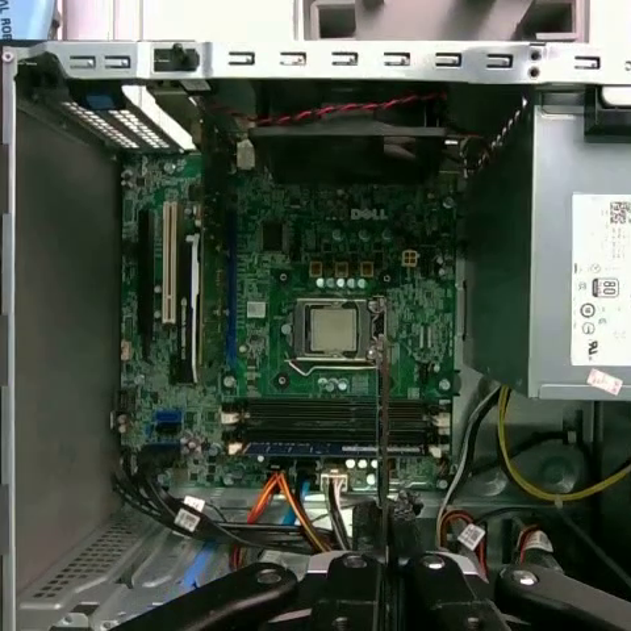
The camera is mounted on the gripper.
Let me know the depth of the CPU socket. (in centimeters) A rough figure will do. roughly 37 cm
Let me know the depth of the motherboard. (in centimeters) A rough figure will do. roughly 38 cm
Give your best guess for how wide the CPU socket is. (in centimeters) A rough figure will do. roughly 5 cm
